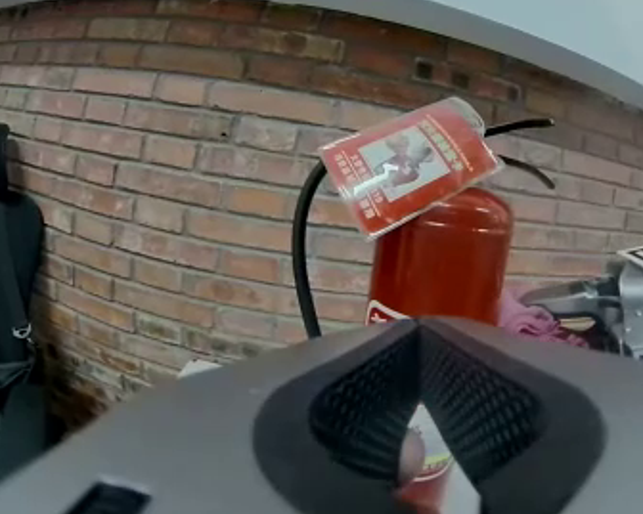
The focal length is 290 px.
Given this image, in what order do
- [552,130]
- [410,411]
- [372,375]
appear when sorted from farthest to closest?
[552,130] → [410,411] → [372,375]

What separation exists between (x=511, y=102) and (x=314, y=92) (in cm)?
39.5

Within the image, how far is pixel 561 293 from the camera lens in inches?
9.04

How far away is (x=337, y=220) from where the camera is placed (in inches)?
20.70

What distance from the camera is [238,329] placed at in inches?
23.68

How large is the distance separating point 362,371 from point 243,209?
0.489m

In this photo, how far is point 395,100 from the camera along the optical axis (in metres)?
0.456

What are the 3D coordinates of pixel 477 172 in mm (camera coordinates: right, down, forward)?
(122, -64, 199)

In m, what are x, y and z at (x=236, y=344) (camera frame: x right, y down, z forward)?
(-0.171, 0.176, 0.611)

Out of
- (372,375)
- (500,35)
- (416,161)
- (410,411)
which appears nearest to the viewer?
(372,375)

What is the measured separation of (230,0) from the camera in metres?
0.436

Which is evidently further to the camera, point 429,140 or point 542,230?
point 542,230

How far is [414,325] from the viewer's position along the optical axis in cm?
10.8

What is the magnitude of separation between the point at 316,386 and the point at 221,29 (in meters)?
0.622

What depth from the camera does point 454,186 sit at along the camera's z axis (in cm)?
20.0

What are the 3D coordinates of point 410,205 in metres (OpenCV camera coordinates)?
(0.064, -0.037, 0.203)

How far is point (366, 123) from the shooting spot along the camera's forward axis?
1.556 ft

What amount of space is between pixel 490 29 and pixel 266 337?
0.688 meters

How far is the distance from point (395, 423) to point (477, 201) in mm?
174

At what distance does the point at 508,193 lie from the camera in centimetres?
47.9

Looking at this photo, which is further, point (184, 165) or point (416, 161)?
point (184, 165)

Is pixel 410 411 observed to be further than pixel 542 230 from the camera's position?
No

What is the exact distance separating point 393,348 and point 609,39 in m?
0.631
